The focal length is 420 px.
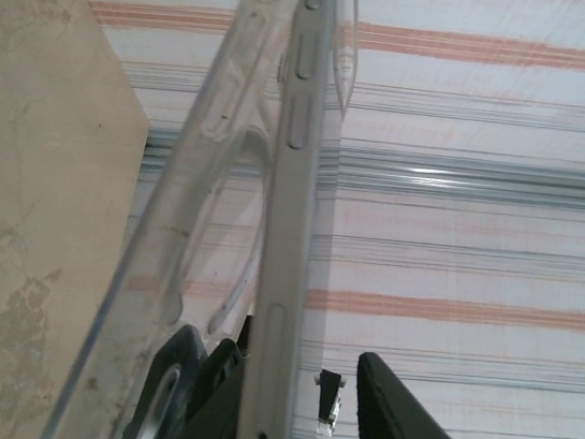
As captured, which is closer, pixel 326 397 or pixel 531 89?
pixel 326 397

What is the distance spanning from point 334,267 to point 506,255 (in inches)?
12.74

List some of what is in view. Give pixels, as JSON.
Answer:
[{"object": "clear case", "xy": [205, 202]}]

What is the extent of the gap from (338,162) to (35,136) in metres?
0.492

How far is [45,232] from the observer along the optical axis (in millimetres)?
468

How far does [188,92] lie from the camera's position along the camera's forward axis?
66.8cm

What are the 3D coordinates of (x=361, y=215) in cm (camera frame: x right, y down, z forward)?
(12.9, -0.7, 78.0)

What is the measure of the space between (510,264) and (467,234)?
0.094 m

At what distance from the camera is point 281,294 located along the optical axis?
0.247 ft

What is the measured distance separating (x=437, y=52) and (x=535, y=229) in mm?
437

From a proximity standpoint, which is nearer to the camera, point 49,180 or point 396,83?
point 49,180

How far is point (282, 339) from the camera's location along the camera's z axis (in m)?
0.073

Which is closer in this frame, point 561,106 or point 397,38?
point 397,38

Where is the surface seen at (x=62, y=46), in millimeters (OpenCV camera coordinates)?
(-255, -191, 471)

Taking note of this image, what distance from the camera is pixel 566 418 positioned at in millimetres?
667

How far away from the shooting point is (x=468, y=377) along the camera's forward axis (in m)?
0.685

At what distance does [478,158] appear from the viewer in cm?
75.5

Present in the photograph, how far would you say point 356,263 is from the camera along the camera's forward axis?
2.455 ft
